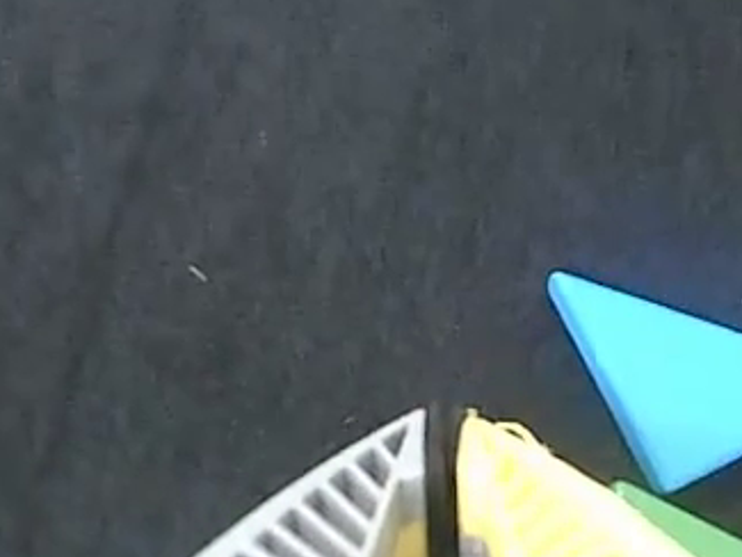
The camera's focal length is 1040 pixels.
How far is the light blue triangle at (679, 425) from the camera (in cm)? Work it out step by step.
Real size ≈ 2.5 cm
Endpoints: (658, 489), (714, 322)
Apparent size = √((714 - 658)² + (489 - 322)²) = 176 px
Depth = focal length · real size / apparent size = 1040 · 2.5 / 176 = 14.8 cm
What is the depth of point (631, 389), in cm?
14.0
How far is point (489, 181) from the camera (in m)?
0.15
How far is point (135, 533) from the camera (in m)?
0.14
